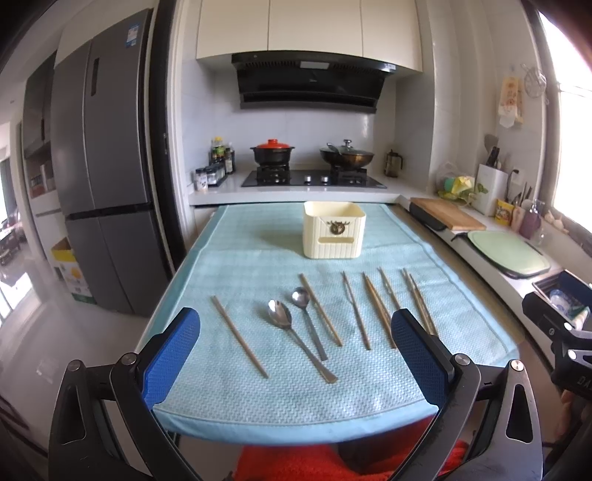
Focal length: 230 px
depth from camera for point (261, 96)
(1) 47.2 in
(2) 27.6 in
1
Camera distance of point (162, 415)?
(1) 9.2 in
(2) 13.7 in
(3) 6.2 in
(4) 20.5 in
1
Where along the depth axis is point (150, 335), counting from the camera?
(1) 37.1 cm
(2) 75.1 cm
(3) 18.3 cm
1
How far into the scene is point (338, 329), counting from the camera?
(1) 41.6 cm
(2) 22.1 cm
1
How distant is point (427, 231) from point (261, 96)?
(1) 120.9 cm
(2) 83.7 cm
1
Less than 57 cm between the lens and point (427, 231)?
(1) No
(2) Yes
1
